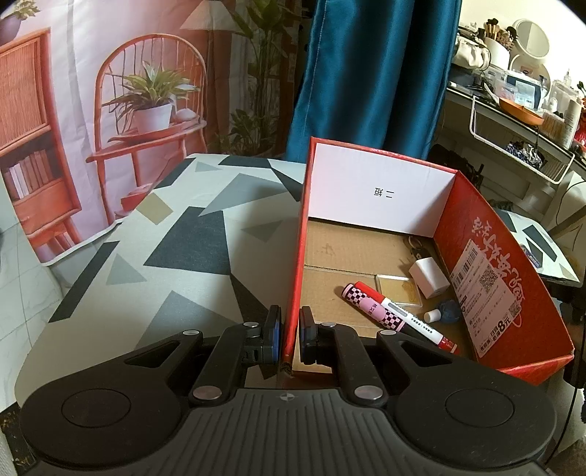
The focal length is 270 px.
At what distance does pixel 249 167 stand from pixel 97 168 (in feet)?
1.80

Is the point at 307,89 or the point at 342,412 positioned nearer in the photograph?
the point at 342,412

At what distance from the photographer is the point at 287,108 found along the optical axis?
4.034 feet

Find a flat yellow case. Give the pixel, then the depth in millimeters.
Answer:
(398,290), 317 millimeters

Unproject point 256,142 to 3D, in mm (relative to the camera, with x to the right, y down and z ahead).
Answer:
(-146, -480, 1193)

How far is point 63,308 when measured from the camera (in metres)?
0.24

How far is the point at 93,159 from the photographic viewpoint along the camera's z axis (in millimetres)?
659

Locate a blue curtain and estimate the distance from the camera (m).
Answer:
(370, 73), 0.440 m

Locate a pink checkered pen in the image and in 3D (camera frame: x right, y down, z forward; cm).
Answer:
(374,306), at (9.0, 6.3, 27.3)

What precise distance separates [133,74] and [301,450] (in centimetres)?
93.9

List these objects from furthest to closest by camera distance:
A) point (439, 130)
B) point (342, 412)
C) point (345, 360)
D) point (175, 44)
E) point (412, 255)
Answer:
point (439, 130), point (175, 44), point (412, 255), point (345, 360), point (342, 412)

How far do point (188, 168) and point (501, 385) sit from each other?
1.884 ft

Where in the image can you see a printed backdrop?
(92, 110)

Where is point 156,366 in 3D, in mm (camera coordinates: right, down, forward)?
(-41, 38, 73)

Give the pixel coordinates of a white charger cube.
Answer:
(429, 277)

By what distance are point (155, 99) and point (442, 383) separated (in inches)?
38.30

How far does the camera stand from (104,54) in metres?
0.50

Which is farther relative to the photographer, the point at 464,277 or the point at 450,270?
the point at 450,270

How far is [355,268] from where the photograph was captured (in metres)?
0.34

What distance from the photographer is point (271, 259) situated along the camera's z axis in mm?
344

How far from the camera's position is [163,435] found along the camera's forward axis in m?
0.04

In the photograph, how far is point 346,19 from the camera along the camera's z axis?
1.215 ft

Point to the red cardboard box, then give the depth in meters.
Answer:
(505, 278), 0.214 meters
